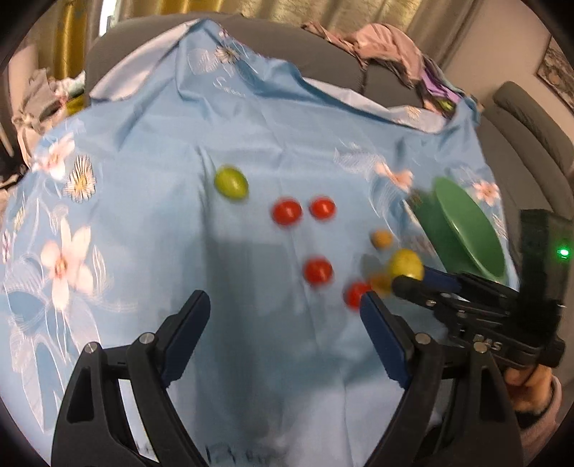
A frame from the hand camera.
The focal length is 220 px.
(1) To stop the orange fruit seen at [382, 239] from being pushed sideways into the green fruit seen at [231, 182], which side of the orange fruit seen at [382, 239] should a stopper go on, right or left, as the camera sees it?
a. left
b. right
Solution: a. left
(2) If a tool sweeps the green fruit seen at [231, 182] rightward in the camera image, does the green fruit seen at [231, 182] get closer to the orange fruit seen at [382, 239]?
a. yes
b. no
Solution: a. yes
